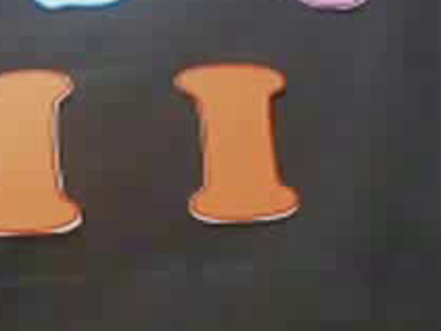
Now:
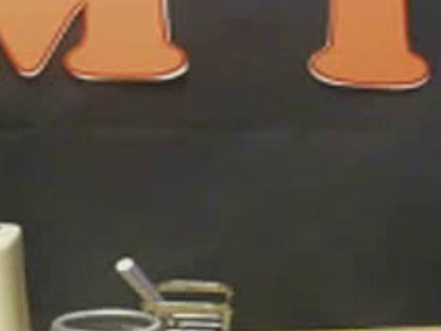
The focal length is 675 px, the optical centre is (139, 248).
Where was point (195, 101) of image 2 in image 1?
[91, 247]
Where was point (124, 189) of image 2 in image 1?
out of view
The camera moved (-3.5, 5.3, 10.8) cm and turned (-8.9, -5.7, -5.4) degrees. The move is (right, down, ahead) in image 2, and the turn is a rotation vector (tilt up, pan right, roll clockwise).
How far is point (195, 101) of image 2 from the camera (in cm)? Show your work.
In image 1: (91, 247)
Lens distortion: too large to triangulate
Estimated depth ≈ 78.1 cm
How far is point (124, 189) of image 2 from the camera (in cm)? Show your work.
In image 1: out of view, so can't triangulate
Estimated depth ≈ 80.4 cm
